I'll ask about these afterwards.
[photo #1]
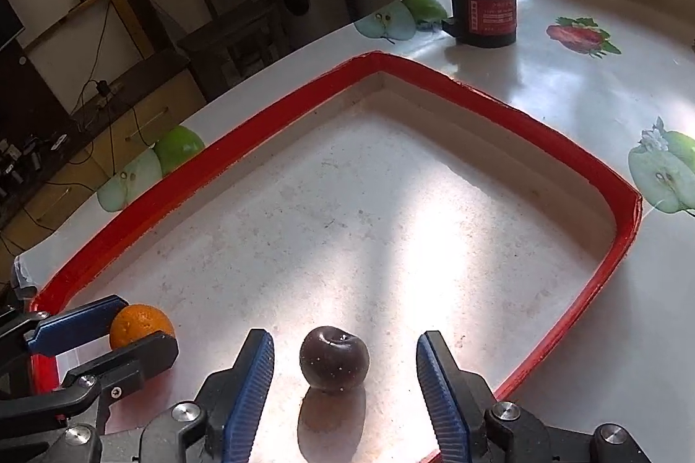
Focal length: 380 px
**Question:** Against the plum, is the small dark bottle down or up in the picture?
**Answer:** Up

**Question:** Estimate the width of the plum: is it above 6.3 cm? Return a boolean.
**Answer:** False

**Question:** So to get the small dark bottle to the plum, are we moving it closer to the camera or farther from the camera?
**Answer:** Closer

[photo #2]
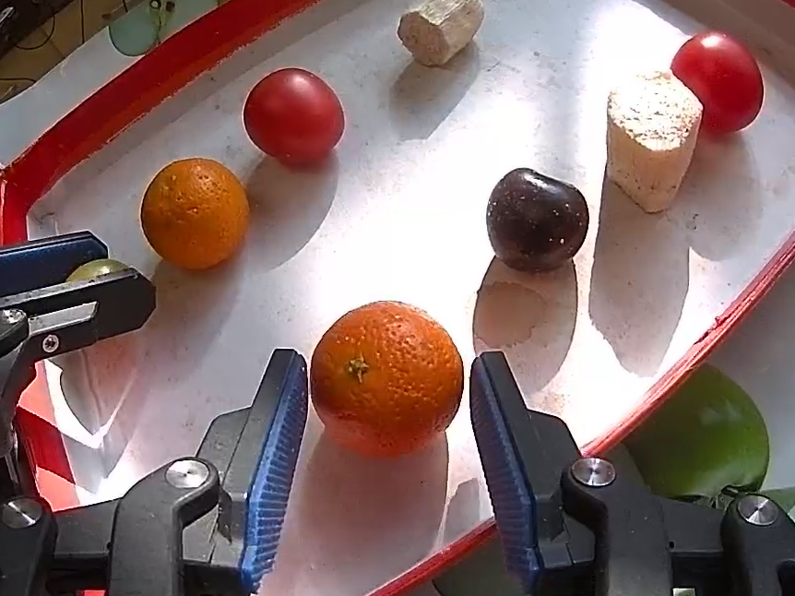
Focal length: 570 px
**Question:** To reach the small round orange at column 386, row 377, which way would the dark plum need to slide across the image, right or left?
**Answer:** Left

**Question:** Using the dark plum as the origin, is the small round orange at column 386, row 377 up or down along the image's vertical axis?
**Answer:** Down

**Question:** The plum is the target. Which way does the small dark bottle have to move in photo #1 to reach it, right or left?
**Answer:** Left

